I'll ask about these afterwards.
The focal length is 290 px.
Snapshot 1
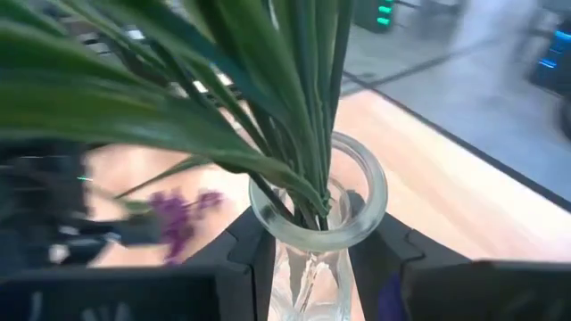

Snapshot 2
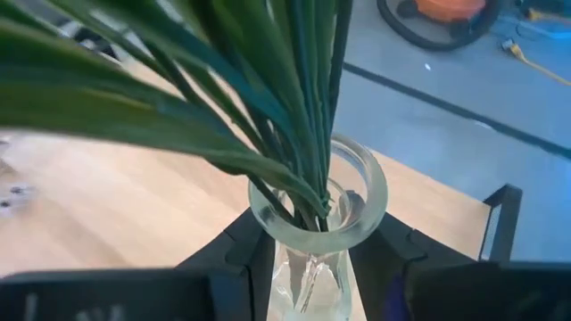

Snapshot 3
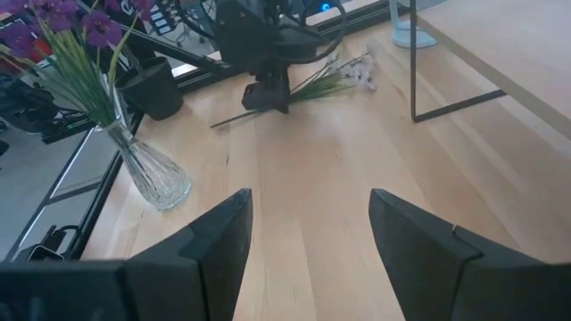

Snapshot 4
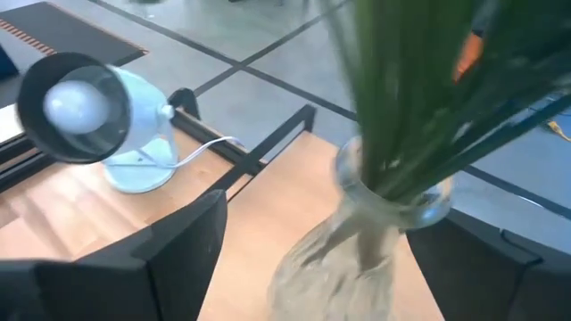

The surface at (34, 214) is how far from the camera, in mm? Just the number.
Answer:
373
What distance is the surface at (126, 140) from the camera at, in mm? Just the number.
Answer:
298
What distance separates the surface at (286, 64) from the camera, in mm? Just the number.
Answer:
2191
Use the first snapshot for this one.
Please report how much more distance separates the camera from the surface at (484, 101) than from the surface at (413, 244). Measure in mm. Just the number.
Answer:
1988
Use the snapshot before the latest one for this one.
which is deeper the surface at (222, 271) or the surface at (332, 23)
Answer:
surface at (332, 23)
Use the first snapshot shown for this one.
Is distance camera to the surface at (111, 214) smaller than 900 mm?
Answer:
yes
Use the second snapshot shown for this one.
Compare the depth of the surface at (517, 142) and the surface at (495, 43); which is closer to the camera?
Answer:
surface at (517, 142)
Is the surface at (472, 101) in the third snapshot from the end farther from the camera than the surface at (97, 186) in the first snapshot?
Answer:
yes
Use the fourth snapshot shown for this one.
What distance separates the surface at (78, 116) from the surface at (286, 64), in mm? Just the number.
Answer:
2035
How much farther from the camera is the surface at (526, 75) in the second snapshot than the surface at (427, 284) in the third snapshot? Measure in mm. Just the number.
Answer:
1459
